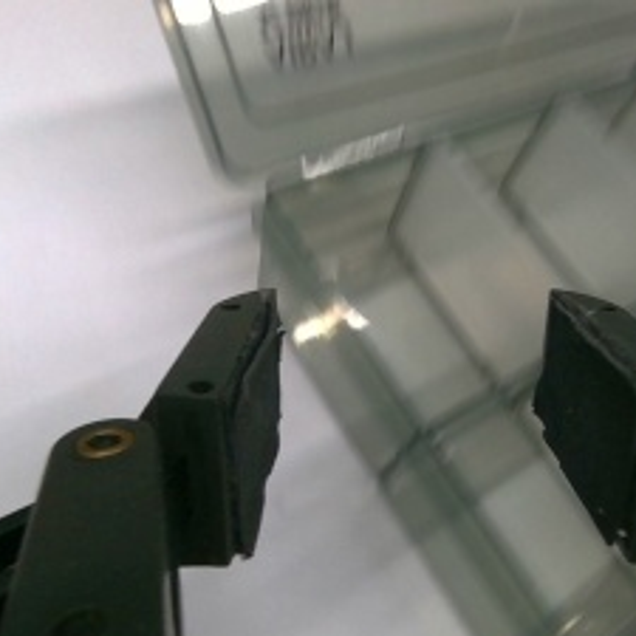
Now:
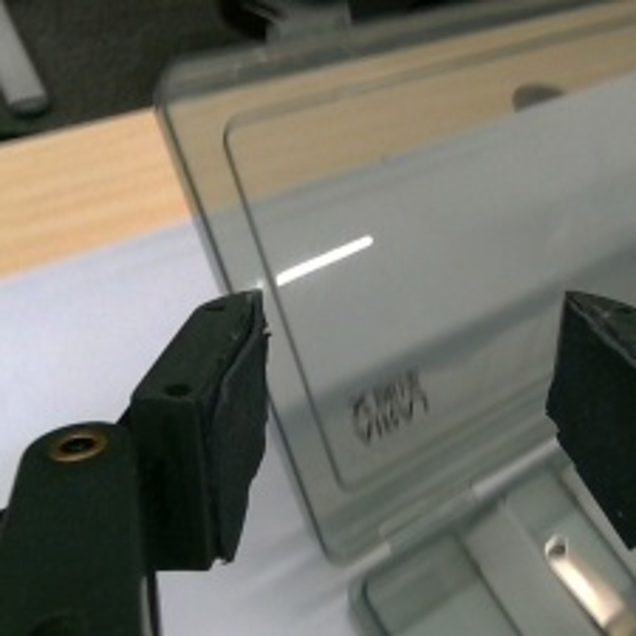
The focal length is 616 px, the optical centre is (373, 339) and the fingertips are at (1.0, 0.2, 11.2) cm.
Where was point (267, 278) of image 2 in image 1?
out of view
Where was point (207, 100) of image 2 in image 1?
out of view
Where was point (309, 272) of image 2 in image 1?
out of view
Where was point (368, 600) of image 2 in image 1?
[275, 207]
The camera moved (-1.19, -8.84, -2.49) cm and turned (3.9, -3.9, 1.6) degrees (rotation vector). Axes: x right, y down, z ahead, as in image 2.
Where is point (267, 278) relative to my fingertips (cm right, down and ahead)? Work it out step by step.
In image 1: out of view, so can't triangulate
Estimated depth ≈ 15.7 cm
Right of the camera = (x − centre x) × depth / focal length = (267 − 373) × 15.7 / 616 = -2.7 cm
Down from the camera = (y − centre y) × depth / focal length = (278 − 339) × 15.7 / 616 = -1.6 cm
From the fingertips = (right, down, depth) − fingertips = (-2.7, -1.6, 15.7) − (1.0, 0.2, 11.2) = (-3.7, -1.8, 4.5) cm
If I closed now, would that point be between the fingertips? no
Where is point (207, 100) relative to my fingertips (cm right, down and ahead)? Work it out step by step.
In image 1: out of view, so can't triangulate
Estimated depth ≈ 14.3 cm
Right of the camera = (x − centre x) × depth / focal length = (207 − 373) × 14.3 / 616 = -3.9 cm
Down from the camera = (y − centre y) × depth / focal length = (100 − 339) × 14.3 / 616 = -5.5 cm
From the fingertips = (right, down, depth) − fingertips = (-3.9, -5.5, 14.3) − (1.0, 0.2, 11.2) = (-4.9, -5.7, 3.1) cm
If I closed now, would that point be between the fingertips? no
